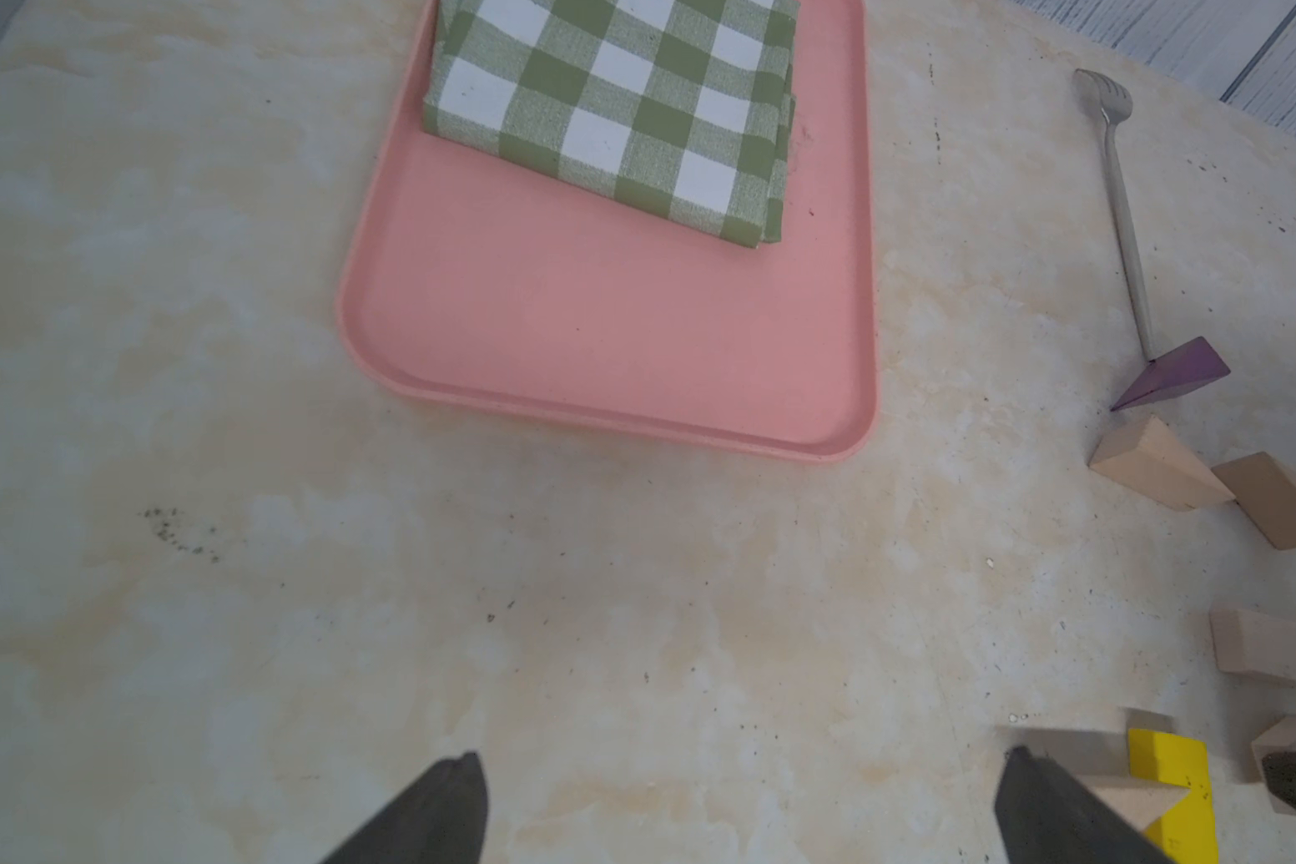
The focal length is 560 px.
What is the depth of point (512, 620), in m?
0.200
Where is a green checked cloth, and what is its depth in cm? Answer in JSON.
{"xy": [610, 71], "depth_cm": 25.7}
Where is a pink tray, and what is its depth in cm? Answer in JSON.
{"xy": [526, 297], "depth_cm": 23.3}
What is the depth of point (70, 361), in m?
0.185
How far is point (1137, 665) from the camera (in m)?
0.271
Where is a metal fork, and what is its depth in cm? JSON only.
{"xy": [1105, 92], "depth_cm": 39.9}
